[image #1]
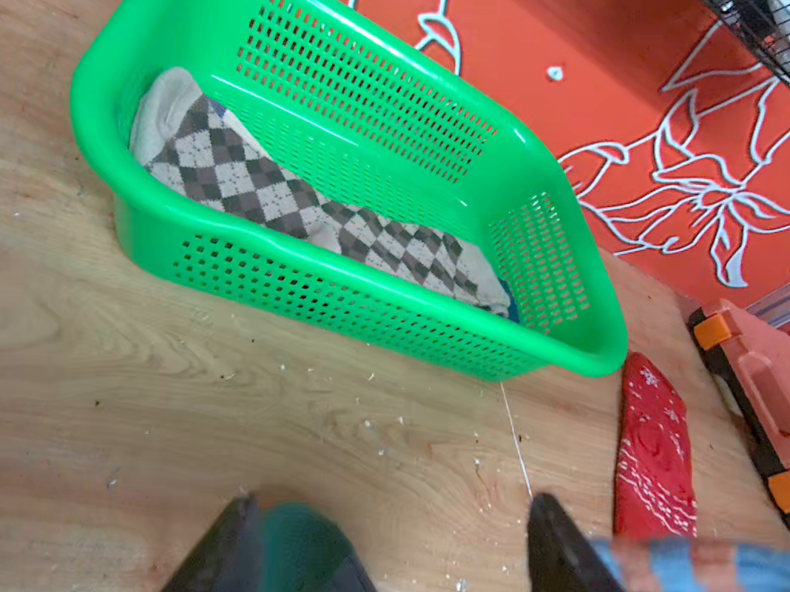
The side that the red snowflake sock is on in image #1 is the right.
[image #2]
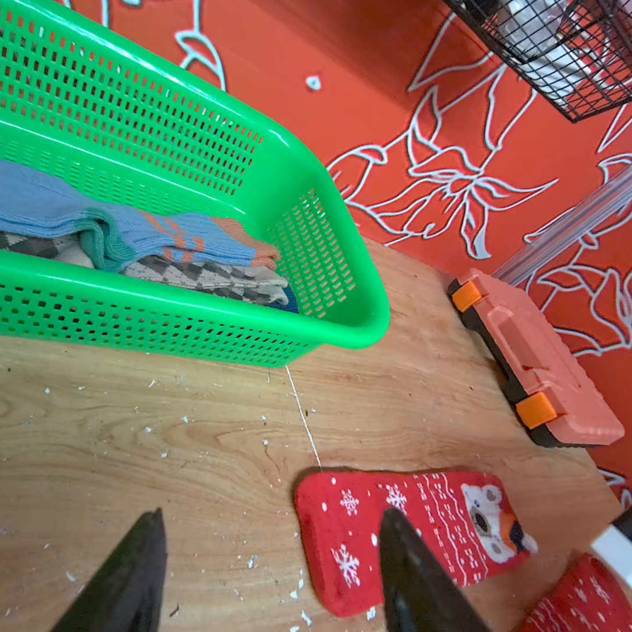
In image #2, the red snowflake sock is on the right.
